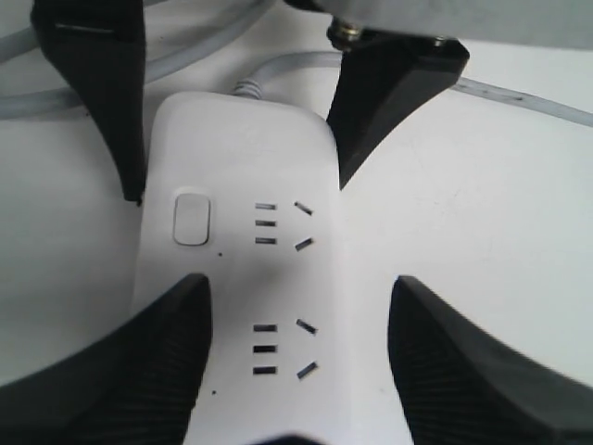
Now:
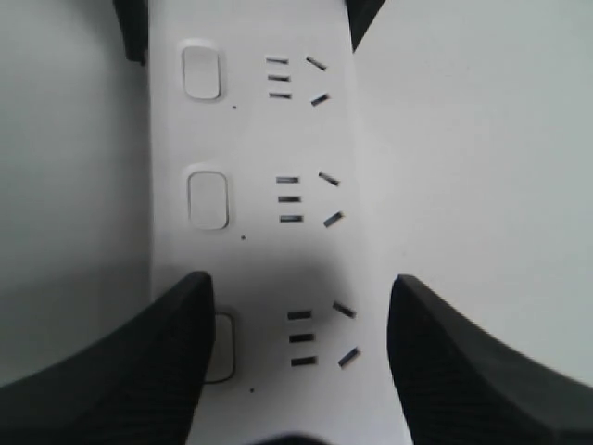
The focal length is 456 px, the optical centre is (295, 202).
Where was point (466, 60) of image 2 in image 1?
[443, 205]
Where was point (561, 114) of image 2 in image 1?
[537, 256]
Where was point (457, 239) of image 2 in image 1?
hidden
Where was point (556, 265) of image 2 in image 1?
hidden
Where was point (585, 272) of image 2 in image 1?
hidden
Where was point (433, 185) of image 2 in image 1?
hidden
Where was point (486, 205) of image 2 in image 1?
hidden
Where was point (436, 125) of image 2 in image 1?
[413, 269]
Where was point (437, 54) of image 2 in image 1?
[416, 199]
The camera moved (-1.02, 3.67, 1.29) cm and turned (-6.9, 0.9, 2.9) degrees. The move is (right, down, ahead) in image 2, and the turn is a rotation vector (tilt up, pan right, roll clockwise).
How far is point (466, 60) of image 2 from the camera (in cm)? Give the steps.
Match in image 1: (443, 205)
Lens distortion: small
With the camera's turn undone = (443, 205) rotated by (6.9, -0.9, -2.9) degrees = (435, 143)
Disparity in y = 143 − 60 = 83 px
Pixels from centre = 143 − 202 = -59 px
Depth = (focal length × move down − pixels from centre × move ahead) ÷ disparity = (456 × 3.67 − (-59) × 1.29) ÷ 83 = (1673.52 − (-76.11)) ÷ 83 = 1749.63 ÷ 83 = 21.1 cm
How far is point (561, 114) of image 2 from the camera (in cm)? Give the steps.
Match in image 1: (537, 256)
Lens distortion: small
With the camera's turn undone = (537, 256) rotated by (6.9, -0.9, -2.9) degrees = (528, 189)
Disparity in y = 189 − 114 = 75 px
Pixels from centre = 189 − 202 = -13 px
Depth = (focal length × move down − pixels from centre × move ahead) ÷ disparity = (456 × 3.67 − (-13) × 1.29) ÷ 75 = (1673.52 − (-16.77)) ÷ 75 = 1690.29 ÷ 75 = 22.5 cm
